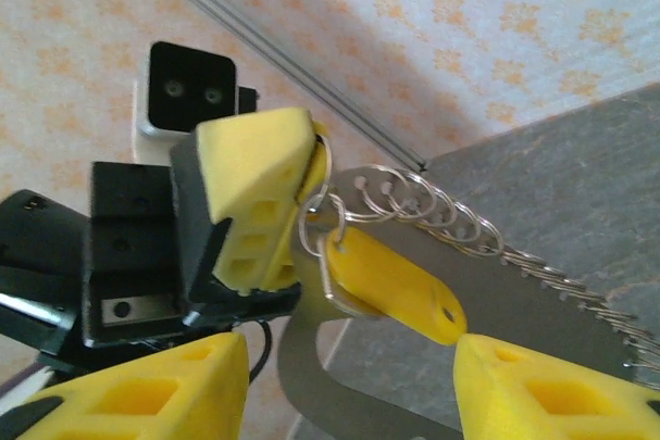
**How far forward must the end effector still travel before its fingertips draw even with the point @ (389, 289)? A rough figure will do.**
Roughly 31 mm.

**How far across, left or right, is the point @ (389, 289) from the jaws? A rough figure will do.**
Right: 11 mm.

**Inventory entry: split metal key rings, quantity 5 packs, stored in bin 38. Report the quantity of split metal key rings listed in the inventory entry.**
The inventory entry lists 5 packs of split metal key rings.

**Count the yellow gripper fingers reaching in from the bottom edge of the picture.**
Two fingers

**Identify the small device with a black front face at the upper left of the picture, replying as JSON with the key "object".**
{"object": "camera"}

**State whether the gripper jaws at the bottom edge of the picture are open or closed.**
Open

